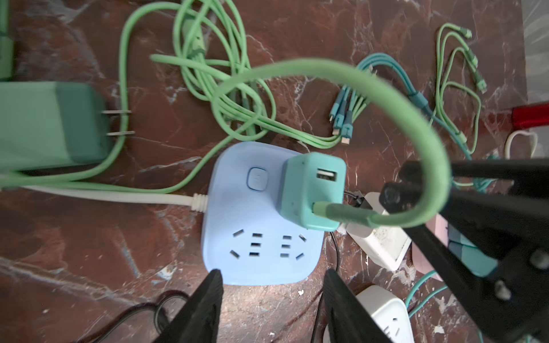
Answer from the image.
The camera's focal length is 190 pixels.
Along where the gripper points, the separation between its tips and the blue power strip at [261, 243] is 4 centimetres.
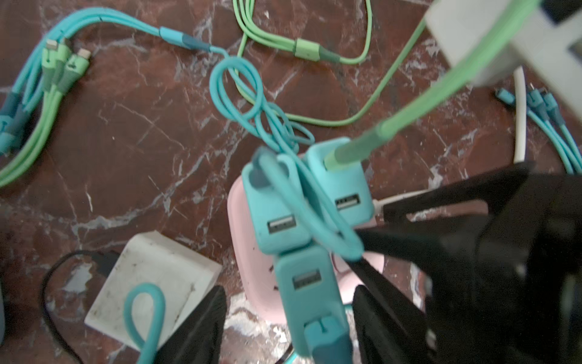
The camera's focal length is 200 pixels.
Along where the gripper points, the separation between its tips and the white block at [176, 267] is 3 centimetres.
